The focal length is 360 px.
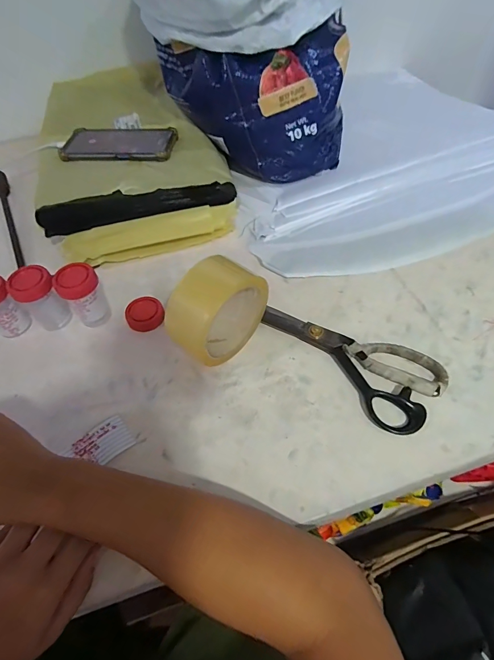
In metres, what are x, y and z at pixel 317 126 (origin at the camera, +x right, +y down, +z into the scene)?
(0.101, -0.293, 0.515)

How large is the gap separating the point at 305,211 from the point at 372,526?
2.060 ft

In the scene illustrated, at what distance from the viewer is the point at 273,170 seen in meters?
0.537

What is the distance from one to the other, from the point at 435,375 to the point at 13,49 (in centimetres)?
109.9

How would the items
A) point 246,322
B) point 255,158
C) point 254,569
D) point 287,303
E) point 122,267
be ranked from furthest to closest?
1. point 255,158
2. point 122,267
3. point 287,303
4. point 246,322
5. point 254,569

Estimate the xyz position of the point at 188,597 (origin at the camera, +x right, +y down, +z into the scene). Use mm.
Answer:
(-38, 175, 235)

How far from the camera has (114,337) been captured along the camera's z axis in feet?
1.356

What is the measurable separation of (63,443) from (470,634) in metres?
0.619

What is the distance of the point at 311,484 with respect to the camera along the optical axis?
30.9 cm

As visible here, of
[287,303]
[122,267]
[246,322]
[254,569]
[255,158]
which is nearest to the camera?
[254,569]

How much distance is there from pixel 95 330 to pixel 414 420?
0.354m

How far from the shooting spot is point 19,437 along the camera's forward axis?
258mm

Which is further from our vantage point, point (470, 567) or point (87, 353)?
point (470, 567)

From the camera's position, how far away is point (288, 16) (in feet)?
1.453

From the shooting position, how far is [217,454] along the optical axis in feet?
1.073

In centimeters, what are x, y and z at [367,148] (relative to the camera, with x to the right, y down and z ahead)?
(20.2, -30.4, 60.0)

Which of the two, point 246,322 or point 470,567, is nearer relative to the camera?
point 246,322

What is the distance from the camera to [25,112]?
0.887 metres

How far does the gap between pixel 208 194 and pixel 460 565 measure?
702 millimetres

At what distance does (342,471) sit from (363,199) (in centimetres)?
40.0

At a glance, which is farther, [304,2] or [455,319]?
[304,2]

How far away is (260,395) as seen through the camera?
361mm

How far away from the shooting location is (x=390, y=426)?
33.2cm
